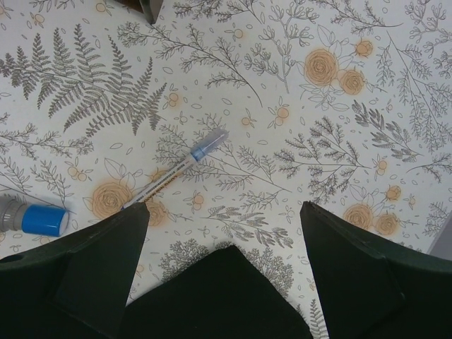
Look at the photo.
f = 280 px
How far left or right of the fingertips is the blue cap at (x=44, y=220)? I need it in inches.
Left by 6.5 inches.
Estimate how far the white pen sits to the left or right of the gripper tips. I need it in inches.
Left by 0.5 inches.
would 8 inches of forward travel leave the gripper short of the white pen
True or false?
False.
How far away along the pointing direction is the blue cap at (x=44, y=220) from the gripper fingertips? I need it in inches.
1.8 inches.
